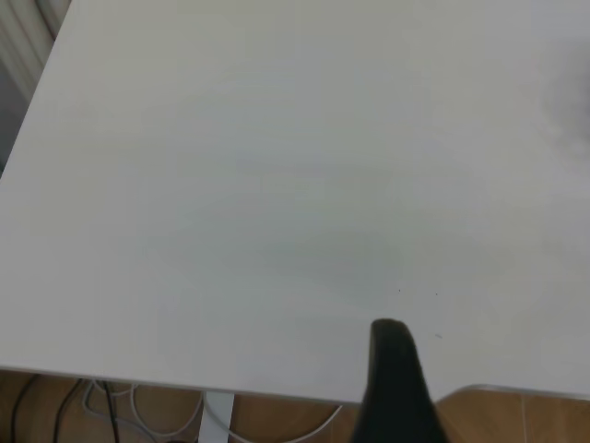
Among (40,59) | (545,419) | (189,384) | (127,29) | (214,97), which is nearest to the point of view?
(189,384)

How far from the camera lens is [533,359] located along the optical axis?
1.533 feet

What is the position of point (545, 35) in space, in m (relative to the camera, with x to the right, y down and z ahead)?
(0.265, -0.209, 0.619)

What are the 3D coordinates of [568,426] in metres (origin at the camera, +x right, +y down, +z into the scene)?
(0.520, 0.387, 1.111)

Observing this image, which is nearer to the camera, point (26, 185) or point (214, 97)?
point (26, 185)

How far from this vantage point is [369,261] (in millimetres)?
507

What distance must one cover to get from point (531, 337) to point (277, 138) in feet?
0.969

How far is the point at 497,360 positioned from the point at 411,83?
292 mm

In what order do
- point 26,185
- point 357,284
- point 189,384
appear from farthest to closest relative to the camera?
point 26,185, point 357,284, point 189,384

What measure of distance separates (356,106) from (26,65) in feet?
1.348

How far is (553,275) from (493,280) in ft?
0.172

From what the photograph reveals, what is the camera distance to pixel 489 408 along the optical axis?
112.9 centimetres

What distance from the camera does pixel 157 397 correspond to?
119.2cm

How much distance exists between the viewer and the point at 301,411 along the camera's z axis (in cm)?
113.3

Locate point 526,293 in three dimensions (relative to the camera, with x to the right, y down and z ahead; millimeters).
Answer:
(195, 56, 492)

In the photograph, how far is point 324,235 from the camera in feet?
1.700

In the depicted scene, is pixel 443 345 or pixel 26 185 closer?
pixel 443 345

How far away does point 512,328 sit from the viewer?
0.479 m

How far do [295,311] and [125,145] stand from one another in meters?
0.242

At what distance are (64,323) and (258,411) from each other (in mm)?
718

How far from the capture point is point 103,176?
549mm

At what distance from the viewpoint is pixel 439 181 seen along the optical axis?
542mm

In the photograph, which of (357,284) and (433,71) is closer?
(357,284)
